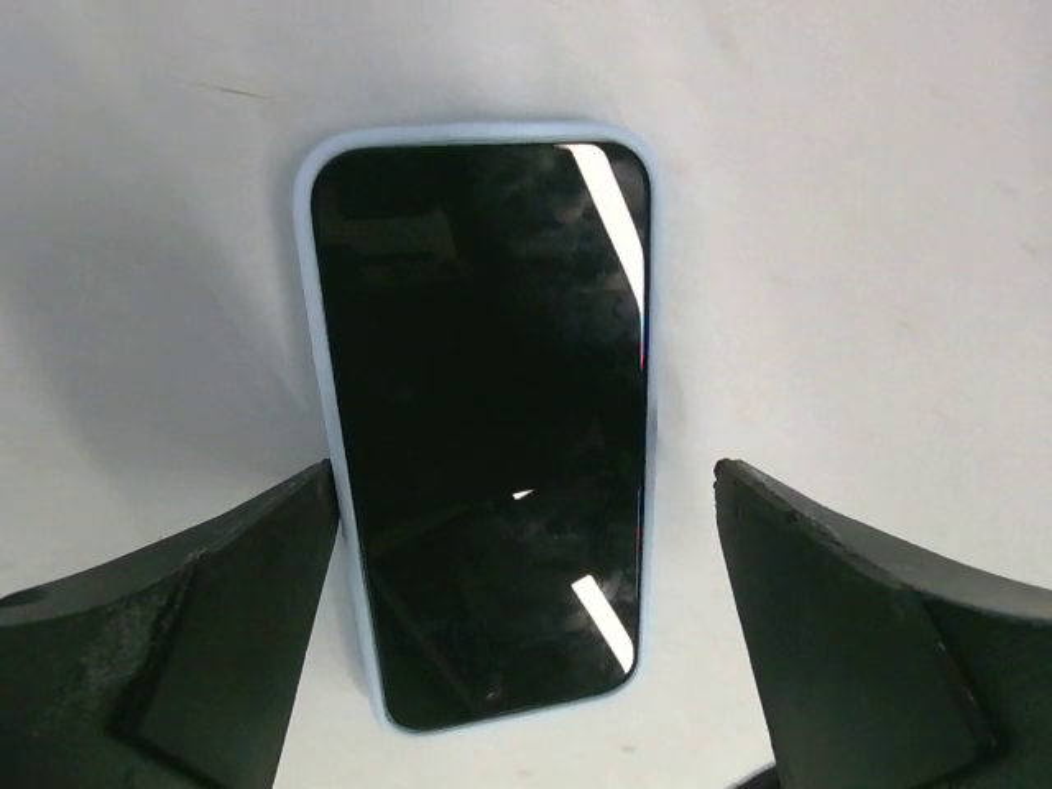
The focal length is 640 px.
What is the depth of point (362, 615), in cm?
15.5
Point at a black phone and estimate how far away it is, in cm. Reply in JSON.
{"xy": [477, 378], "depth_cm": 14.0}
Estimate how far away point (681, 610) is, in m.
0.188
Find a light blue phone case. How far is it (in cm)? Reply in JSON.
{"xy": [304, 247], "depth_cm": 12.7}
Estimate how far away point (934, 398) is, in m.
0.183
